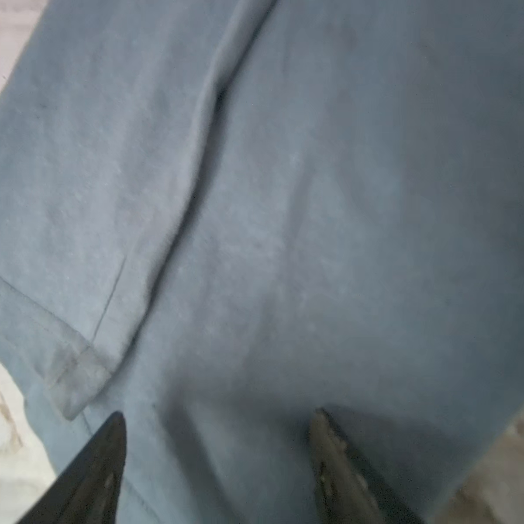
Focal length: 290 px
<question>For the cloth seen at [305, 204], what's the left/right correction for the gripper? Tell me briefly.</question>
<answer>For the cloth seen at [305, 204]: 3.2 cm to the right.</answer>
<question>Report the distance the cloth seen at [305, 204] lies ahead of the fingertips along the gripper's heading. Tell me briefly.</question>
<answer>Around 3.8 cm forward.</answer>
